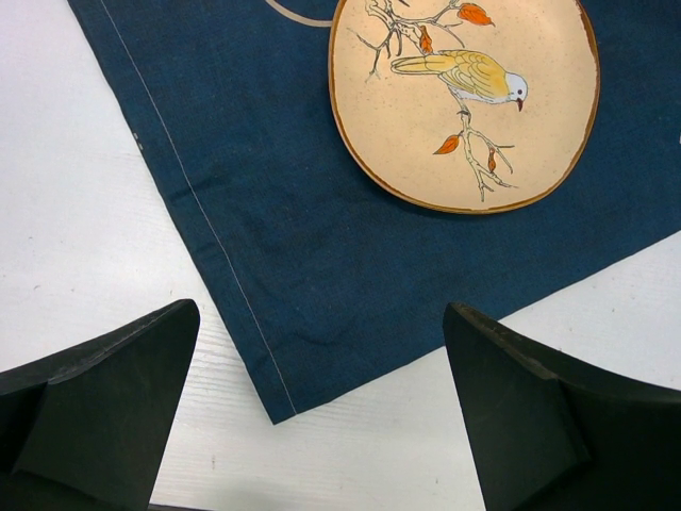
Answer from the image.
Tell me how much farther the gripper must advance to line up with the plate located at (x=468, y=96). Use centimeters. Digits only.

20.5

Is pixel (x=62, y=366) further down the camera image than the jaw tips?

yes

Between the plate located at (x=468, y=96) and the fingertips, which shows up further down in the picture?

the fingertips

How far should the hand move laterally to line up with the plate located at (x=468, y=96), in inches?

4.0 right

